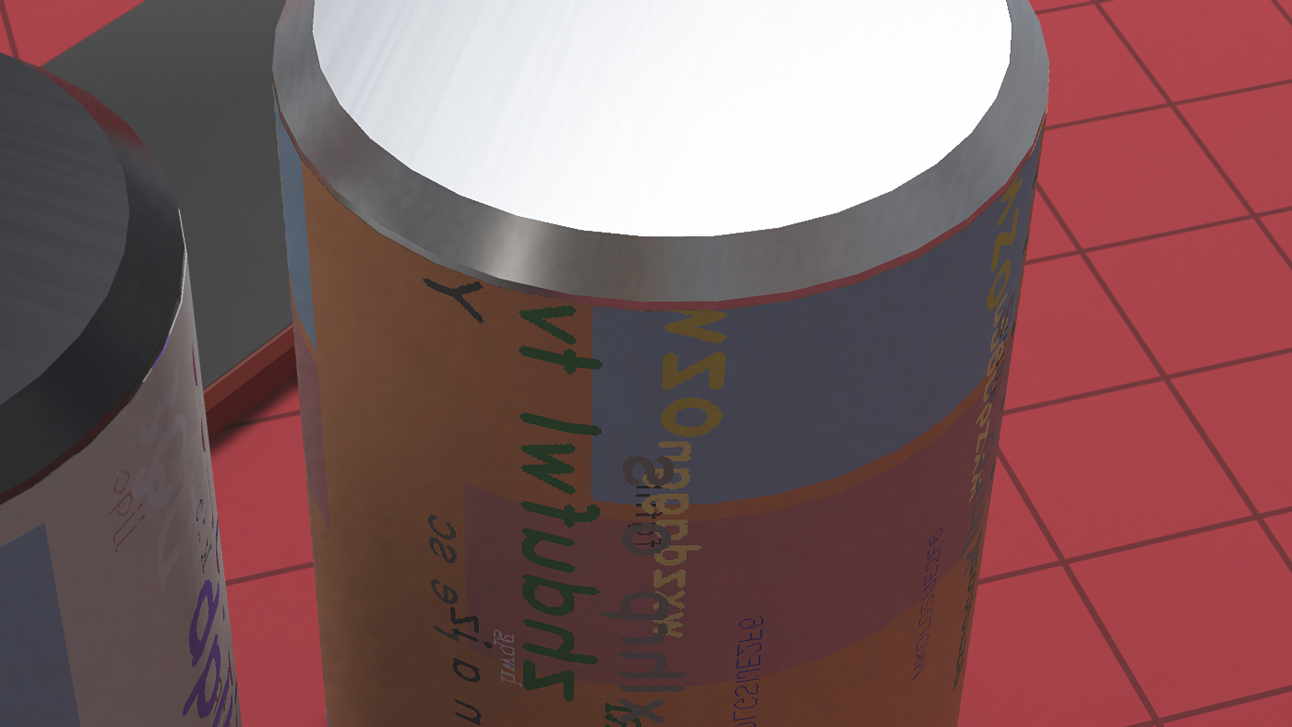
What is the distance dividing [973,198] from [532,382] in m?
0.043

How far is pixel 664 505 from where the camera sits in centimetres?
26.4

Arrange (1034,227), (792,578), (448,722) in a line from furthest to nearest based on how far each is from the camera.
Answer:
(1034,227) → (448,722) → (792,578)

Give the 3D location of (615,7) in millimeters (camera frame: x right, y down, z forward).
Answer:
(-3, -34, 271)

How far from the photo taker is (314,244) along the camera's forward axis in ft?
0.876

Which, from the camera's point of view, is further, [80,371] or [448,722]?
[448,722]

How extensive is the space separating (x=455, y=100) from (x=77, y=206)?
4.3 centimetres

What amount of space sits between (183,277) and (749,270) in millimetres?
49

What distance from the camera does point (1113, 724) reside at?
1.151 ft

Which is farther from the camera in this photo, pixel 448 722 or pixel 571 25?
pixel 448 722

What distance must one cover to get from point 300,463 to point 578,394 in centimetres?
13.3

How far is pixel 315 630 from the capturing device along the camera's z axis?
1.179 ft

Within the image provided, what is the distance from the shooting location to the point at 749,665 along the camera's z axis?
28.1cm

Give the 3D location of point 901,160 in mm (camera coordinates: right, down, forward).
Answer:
(23, -18, 255)

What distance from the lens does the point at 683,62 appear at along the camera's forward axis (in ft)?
0.870

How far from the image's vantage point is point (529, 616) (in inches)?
10.91

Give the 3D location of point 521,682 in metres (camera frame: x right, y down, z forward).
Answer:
(-0.012, 0.032, 0.284)

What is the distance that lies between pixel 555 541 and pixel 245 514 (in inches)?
4.49

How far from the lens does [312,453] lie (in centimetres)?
29.3

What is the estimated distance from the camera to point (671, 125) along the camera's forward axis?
25.8cm

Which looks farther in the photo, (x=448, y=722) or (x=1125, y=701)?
(x=1125, y=701)

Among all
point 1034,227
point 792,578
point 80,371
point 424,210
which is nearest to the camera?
point 80,371
